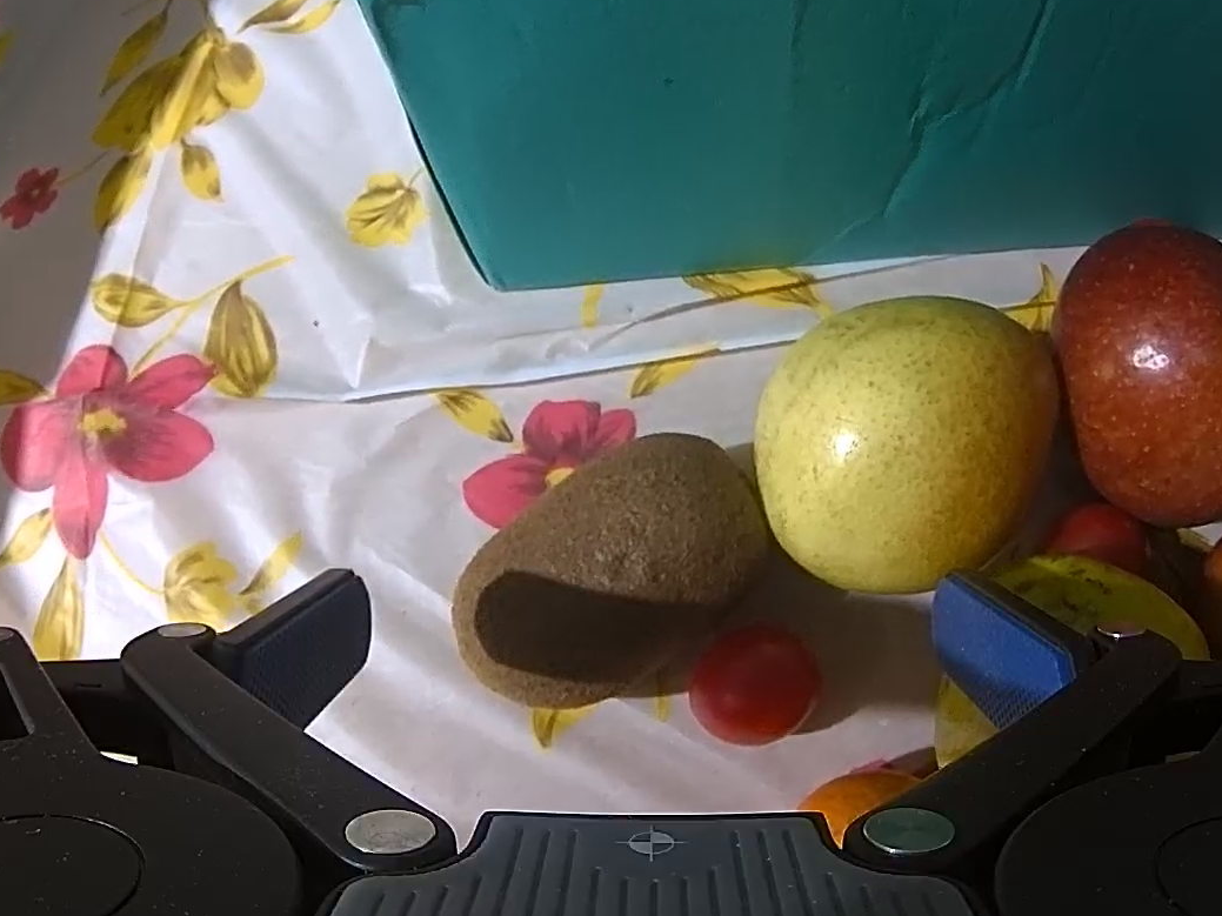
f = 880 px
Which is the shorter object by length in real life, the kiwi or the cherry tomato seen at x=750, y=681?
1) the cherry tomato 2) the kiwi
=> 1
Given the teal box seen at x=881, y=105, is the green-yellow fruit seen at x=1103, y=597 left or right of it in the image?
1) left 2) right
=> 2
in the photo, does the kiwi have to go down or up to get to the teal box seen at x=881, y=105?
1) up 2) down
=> 1
